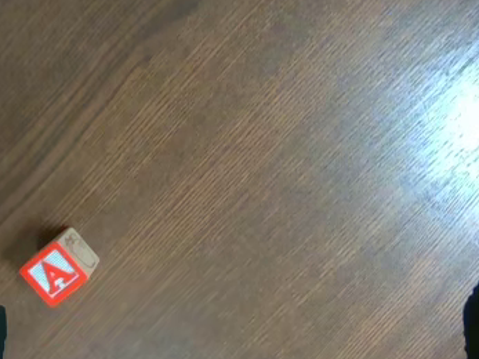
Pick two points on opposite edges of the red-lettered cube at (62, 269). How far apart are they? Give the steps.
True size ~ 3.0 cm
Edges: (45, 249), (78, 287)
Size in the image = sqrt((78 - 45)**2 + (287 - 249)**2) = 50 px
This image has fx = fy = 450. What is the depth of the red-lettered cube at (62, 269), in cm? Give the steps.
Distance = focal length * true size / size in the image = 450 * 3.0 / 50 = 27.0 cm
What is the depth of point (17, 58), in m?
0.277
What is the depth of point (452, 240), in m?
0.298
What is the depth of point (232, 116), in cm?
28.4
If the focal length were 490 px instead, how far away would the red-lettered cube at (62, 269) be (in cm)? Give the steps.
Distance = focal length * true size / size in the image = 490 * 3.0 / 50 = 29.4 cm
